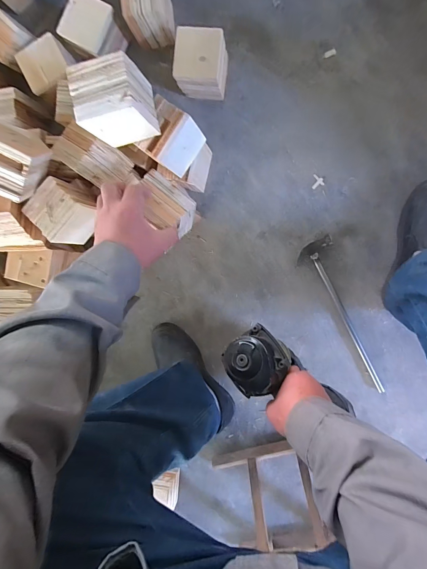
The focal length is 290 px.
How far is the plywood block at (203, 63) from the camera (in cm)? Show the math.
Edge pixels: (200, 27), (200, 99)
True size parallel to the image plane: about 15.1 cm
Apparent size = 99 - 27 = 72 px
Distance = focal length * true size / apparent size = 290 * 15.1 / 72 = 60.8 cm
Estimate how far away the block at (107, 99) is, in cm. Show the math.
Edge pixels: (101, 56), (124, 145)
True size parallel to the image plane: about 14.6 cm
Apparent size = sqrt((124 - 101)^2 + (145 - 56)^2) = 92 px
Distance = focal length * true size / apparent size = 290 * 14.6 / 92 = 46.0 cm
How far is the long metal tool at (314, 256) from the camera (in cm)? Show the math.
Edge pixels: (324, 234), (381, 394)
True size parallel to the image plane: about 37.5 cm
Apparent size = sqrt((381 - 324)^2 + (394 - 234)^2) = 170 px
Distance = focal length * true size / apparent size = 290 * 37.5 / 170 = 64.0 cm
